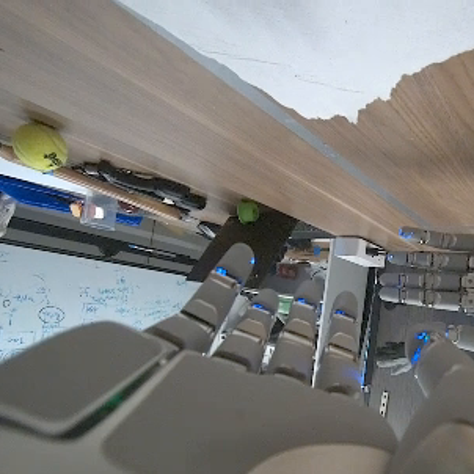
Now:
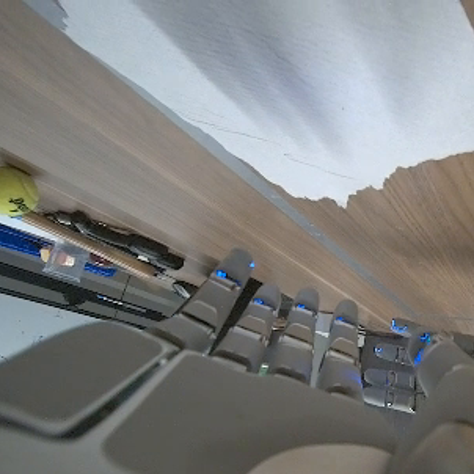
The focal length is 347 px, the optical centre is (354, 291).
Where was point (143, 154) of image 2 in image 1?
[163, 92]
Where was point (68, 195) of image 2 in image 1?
[92, 145]
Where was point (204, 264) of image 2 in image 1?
[226, 201]
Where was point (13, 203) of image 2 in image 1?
[47, 158]
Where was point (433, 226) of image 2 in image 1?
[442, 132]
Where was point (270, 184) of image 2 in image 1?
[283, 108]
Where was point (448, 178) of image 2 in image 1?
[451, 80]
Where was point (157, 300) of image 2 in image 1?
[184, 245]
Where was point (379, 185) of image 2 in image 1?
[386, 96]
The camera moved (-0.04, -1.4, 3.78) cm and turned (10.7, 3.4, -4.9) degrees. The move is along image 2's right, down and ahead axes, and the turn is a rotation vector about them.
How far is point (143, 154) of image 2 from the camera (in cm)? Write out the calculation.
Same point in image 1: (163, 92)
Lens distortion: small, but non-square pixels can throw off triangulation
Depth ≈ 31.1 cm
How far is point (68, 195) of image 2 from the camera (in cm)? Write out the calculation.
Same point in image 1: (92, 145)
Lens distortion: small, but non-square pixels can throw off triangulation
Depth ≈ 57.3 cm
